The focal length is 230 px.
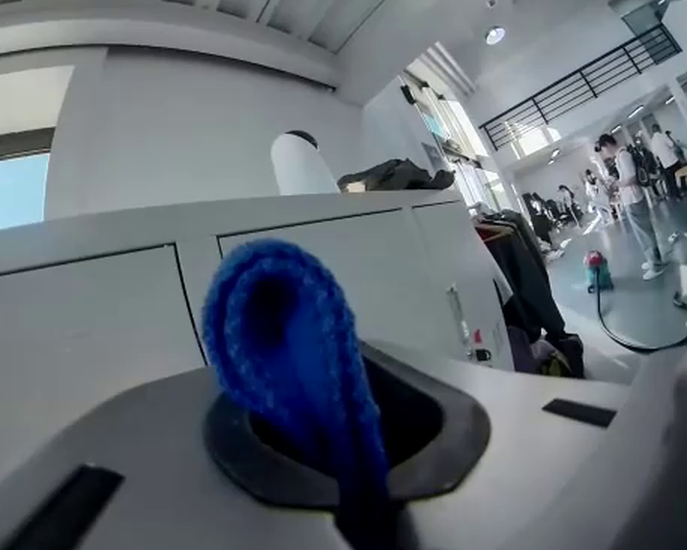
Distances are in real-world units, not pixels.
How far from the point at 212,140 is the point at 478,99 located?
266.31 inches

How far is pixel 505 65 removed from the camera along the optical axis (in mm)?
3394

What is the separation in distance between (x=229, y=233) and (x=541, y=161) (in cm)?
736.8

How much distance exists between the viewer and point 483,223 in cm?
116.5

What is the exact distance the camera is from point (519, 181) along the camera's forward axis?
16.236 ft

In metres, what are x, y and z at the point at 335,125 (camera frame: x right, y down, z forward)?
(-0.034, -0.724, 0.949)

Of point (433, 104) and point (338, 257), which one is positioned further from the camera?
point (433, 104)

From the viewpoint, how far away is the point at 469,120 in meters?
4.140

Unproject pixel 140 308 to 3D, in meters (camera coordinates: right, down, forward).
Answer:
(-0.127, 0.027, 0.116)

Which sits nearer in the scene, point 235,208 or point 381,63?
point 235,208

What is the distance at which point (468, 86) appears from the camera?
4142 mm

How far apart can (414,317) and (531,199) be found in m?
6.916

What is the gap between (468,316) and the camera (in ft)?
1.318

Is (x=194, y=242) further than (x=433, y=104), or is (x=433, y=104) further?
(x=433, y=104)

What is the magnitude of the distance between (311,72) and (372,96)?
40.6 centimetres

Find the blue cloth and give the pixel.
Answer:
(289, 352)

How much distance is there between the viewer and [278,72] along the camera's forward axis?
77.8 centimetres

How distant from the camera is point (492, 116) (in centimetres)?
431.0
